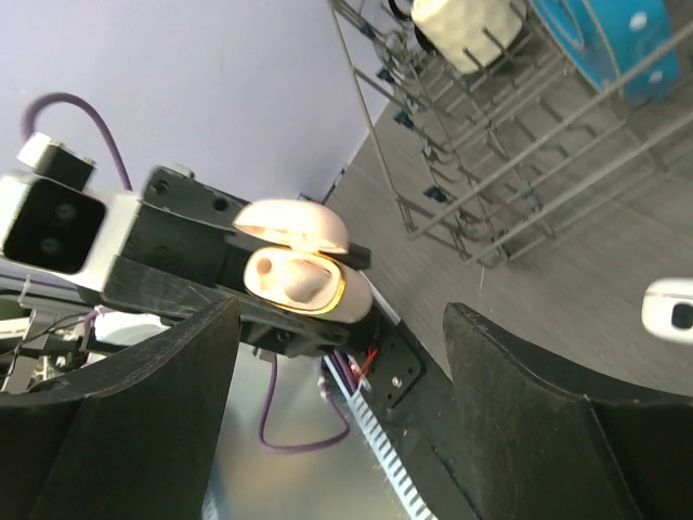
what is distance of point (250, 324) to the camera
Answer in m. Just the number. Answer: 0.210
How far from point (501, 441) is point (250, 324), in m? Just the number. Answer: 0.144
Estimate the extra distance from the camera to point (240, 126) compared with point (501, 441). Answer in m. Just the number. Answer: 0.543
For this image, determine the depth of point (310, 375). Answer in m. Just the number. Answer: 0.595
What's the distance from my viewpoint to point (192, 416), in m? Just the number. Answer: 0.103
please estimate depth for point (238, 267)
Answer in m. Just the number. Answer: 0.227
